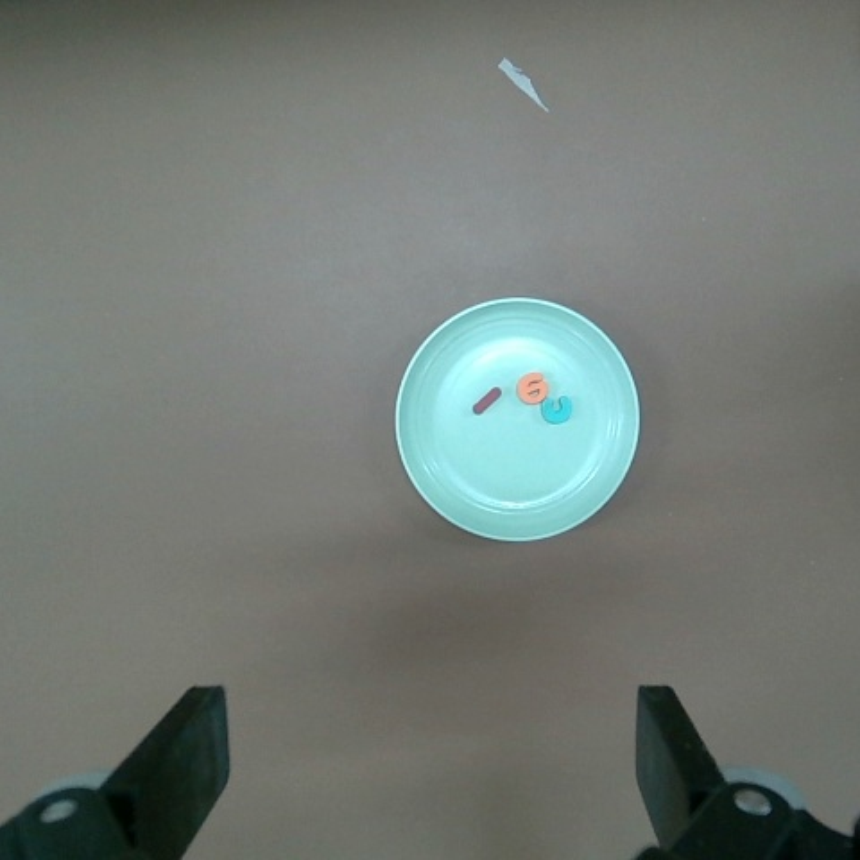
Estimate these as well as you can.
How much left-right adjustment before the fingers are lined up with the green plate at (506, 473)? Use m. 0.033 m to the right
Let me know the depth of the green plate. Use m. Roughly 0.583 m
